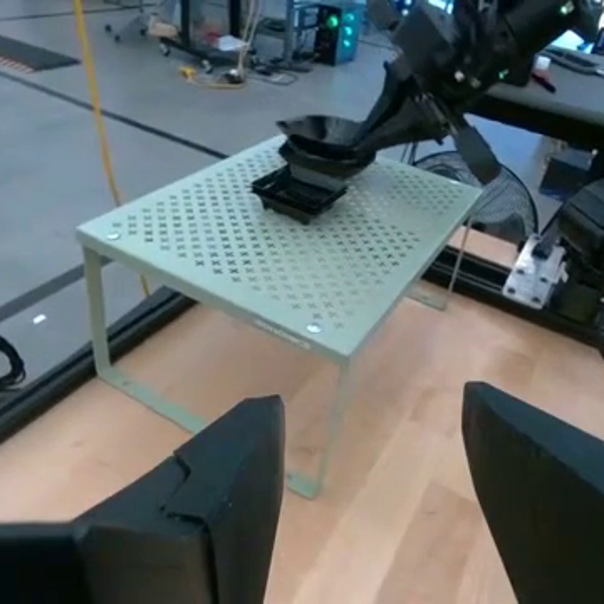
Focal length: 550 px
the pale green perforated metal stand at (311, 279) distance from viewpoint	39 cm
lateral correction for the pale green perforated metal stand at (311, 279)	Left
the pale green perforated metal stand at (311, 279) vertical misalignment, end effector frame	Down: 6 cm
